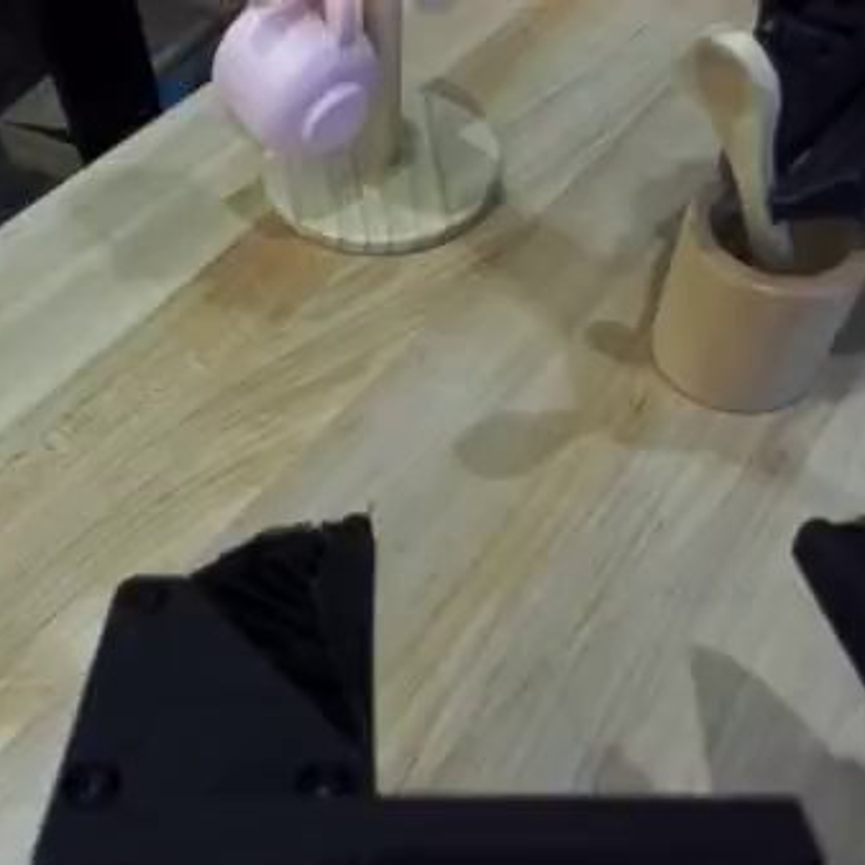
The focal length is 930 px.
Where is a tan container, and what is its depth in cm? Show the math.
Position in the image: (745, 328)
Endpoints: (667, 283), (837, 329)
Size in pixels = √((837 - 667)² + (329 - 283)²) = 176 px
Physical size ≈ 5.4 cm
Distance = focal length × physical size / size in pixels = 930 × 5.4 / 176 = 28.5 cm
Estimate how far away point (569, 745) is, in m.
0.26
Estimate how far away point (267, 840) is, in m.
0.10
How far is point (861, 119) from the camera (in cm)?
25.4
